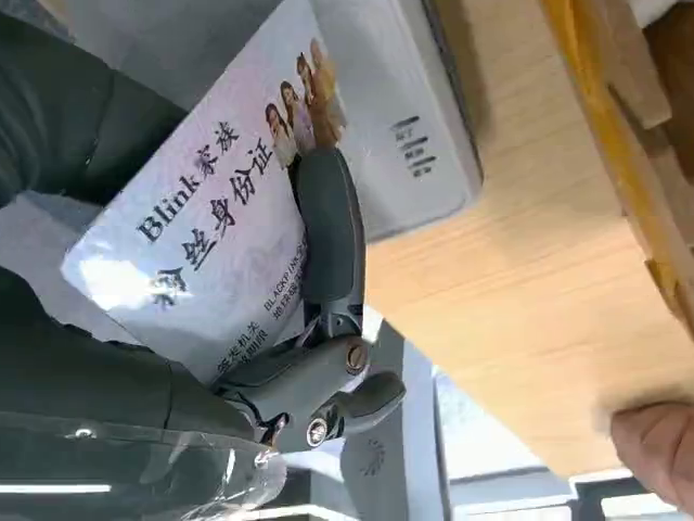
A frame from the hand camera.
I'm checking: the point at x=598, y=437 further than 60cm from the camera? Nope.
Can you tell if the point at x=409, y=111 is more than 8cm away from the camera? Yep.
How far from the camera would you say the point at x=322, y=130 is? Around 13.3cm.
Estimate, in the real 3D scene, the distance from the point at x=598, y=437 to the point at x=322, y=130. Around 41.0cm.
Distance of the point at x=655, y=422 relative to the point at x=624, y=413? Around 2.2cm.
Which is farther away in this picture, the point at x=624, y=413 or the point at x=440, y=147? The point at x=624, y=413.
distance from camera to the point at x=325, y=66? Around 12.4cm.
